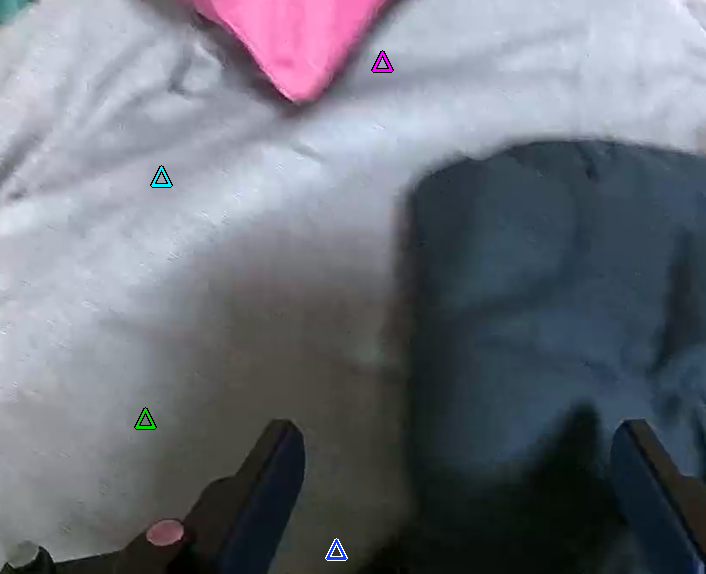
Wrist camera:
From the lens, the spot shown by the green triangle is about 18.8 cm away.
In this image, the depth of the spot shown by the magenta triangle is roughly 34.5 cm.
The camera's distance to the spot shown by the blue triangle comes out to 15.1 cm.
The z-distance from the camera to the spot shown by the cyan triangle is 27.7 cm.
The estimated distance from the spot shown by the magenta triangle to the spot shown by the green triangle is 27.9 cm.
